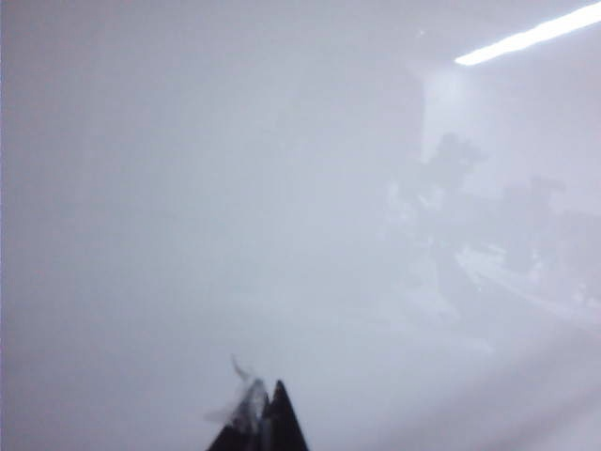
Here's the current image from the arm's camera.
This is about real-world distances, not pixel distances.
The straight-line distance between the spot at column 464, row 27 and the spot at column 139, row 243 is 44 centimeters.
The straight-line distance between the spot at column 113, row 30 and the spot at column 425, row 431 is 60 centimeters.
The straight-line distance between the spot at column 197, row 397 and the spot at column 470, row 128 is 45 centimeters.
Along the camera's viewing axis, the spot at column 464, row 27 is 47 centimeters out.
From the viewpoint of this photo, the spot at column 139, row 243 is 51 centimeters away.
